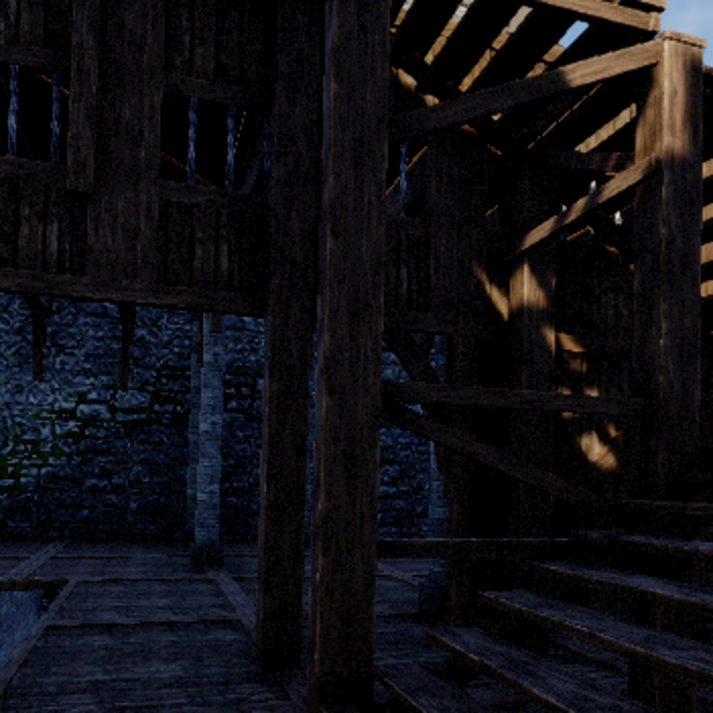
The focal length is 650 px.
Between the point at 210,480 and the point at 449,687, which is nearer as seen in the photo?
the point at 449,687

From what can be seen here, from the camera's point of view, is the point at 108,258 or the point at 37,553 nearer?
the point at 108,258

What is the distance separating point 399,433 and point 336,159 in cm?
1497

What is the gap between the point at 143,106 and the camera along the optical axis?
5803mm

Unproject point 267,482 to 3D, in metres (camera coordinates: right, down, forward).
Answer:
(-0.74, 1.07, 5.25)

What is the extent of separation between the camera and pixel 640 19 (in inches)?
192

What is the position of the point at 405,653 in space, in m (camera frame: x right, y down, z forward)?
(0.45, 2.77, 5.67)

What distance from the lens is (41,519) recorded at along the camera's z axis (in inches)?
600

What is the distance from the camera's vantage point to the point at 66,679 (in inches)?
181

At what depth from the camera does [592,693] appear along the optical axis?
2.58 metres

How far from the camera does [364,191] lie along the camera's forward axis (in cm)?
395

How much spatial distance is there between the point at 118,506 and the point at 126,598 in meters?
8.42

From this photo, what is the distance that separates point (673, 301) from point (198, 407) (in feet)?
38.1

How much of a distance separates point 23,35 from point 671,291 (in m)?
5.35

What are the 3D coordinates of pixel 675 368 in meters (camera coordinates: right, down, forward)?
(2.13, 0.12, 4.45)

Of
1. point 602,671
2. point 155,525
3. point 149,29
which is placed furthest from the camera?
point 155,525

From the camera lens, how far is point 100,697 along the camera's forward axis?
166 inches

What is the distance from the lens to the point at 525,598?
3628mm

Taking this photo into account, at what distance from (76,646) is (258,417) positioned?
12007 millimetres

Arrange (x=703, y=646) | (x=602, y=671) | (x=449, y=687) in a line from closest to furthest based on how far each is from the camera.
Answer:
(x=703, y=646), (x=449, y=687), (x=602, y=671)

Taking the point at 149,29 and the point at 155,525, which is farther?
the point at 155,525

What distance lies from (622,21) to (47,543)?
14227 mm

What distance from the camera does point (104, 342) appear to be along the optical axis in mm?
16648
